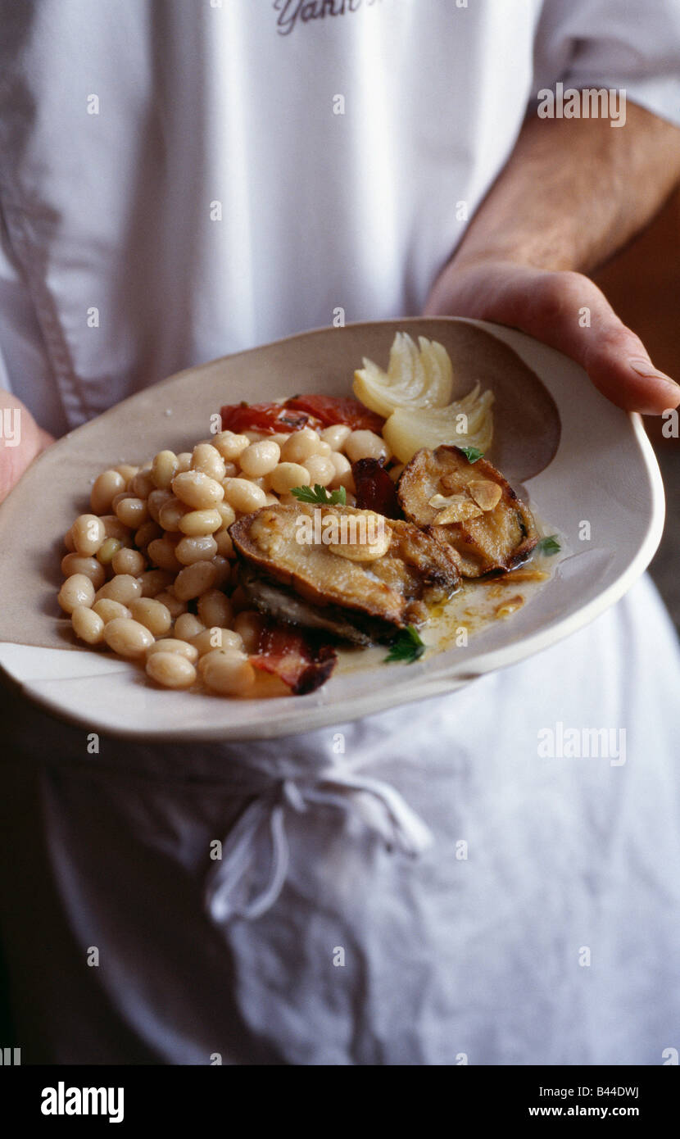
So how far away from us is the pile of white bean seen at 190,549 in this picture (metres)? 0.481
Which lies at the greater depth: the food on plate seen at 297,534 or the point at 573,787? point at 573,787
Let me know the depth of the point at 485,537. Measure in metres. 0.471
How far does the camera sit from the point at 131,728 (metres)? 0.390
